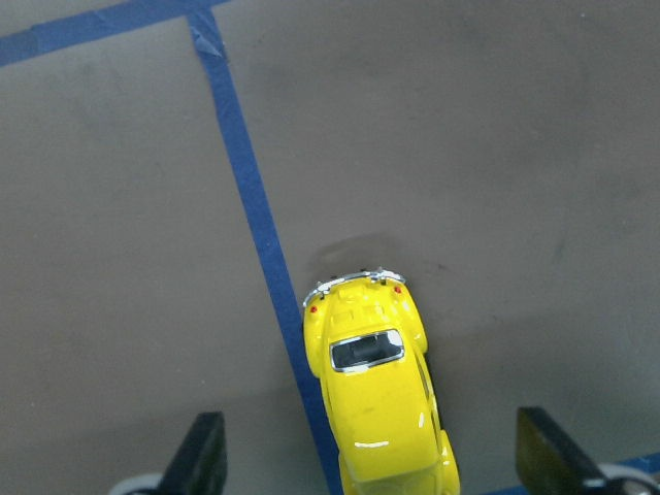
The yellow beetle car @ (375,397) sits 0.163 meters from the camera.
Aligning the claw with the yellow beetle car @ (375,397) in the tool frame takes 0.003 meters to the right and 0.006 meters up.
